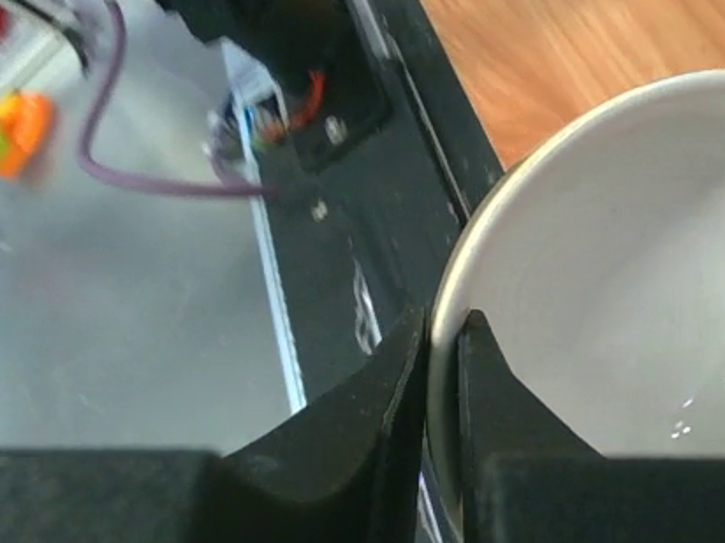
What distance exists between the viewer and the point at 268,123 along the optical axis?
52.9 centimetres

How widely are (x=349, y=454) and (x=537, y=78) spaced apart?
0.343 metres

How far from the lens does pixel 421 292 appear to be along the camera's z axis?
38.6 centimetres

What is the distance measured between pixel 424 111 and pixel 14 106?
1.621 feet

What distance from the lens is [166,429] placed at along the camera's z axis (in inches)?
18.88

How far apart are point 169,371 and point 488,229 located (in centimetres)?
39.8

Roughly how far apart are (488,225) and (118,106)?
631mm

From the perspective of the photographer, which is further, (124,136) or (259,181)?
(124,136)

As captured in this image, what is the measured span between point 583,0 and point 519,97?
0.206ft

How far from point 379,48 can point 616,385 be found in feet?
1.177

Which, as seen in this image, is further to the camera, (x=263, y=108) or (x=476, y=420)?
(x=263, y=108)

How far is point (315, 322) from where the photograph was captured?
424 mm

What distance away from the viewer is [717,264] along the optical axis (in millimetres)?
169

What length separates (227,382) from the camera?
18.06 inches

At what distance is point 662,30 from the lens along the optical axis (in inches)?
13.55

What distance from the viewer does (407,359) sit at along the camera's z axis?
114mm

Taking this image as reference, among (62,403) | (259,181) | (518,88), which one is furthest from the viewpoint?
(62,403)

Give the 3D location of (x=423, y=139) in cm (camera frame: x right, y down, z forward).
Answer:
(3.6, -7.5, 42.8)

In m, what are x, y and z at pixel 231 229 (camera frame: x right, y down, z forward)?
(-0.083, -0.028, 0.513)

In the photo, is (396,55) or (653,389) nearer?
(653,389)

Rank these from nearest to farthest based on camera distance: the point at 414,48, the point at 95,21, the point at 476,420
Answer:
the point at 476,420, the point at 414,48, the point at 95,21

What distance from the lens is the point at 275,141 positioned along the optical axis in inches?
20.27

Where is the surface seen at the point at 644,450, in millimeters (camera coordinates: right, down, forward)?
(68, 44, 178)
